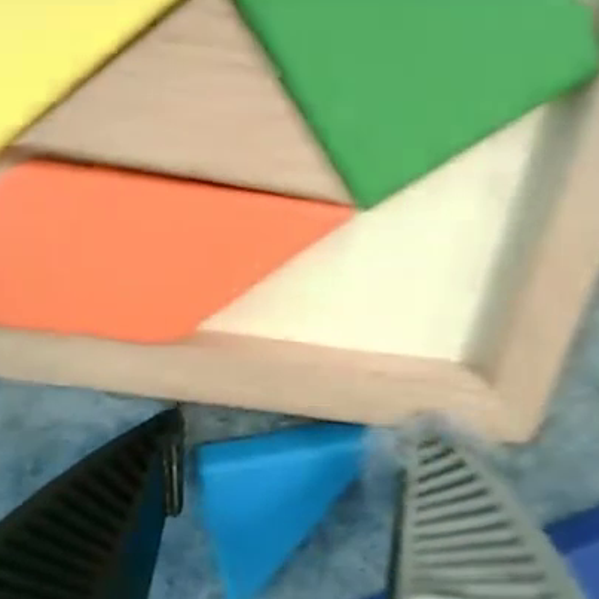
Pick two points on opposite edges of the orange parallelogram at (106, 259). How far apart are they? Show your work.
Actual size ~ 2.7 cm
Endpoints: (98, 336), (117, 170)
Size in the image = sqrt((117 - 98)**2 + (336 - 170)**2) = 167 px
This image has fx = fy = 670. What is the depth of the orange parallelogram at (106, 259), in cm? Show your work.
Depth = focal length * actual size / size in the image = 670 * 2.7 / 167 = 10.8 cm
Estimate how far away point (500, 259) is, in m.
0.104
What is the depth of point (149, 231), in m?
0.100
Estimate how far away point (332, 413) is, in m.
0.113
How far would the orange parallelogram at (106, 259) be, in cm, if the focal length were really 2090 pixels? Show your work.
Depth = focal length * actual size / size in the image = 2090 * 2.7 / 167 = 33.8 cm
